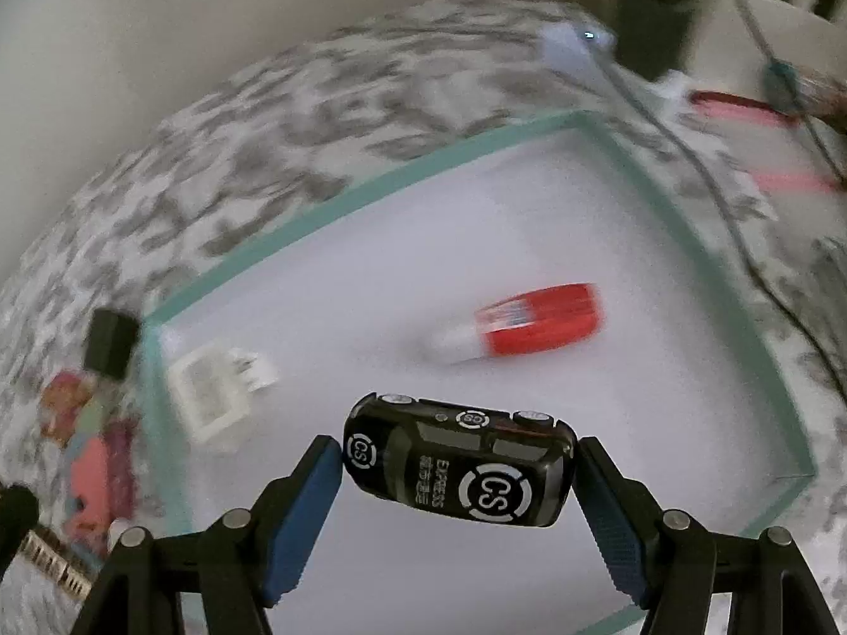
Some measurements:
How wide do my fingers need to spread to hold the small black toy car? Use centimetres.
approximately 3.1 centimetres

